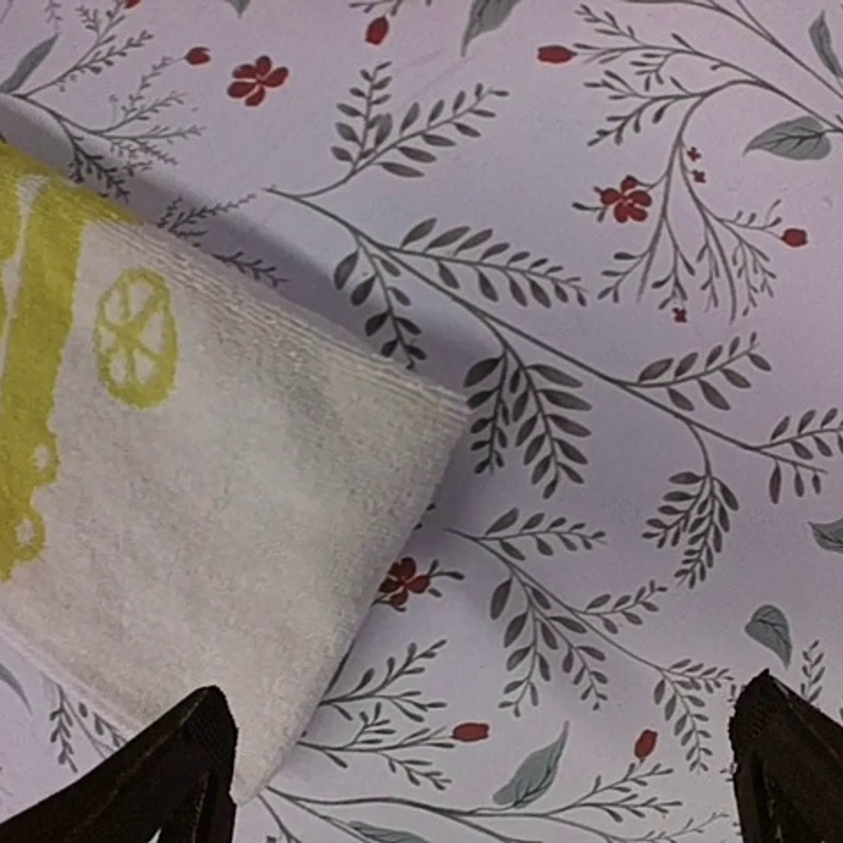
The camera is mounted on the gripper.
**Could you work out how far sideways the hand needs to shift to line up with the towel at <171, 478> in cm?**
Left: 7.4 cm

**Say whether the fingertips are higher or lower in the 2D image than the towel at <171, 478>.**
Lower

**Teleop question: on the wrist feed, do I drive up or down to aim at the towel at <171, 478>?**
Up

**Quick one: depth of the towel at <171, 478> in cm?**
13.0 cm

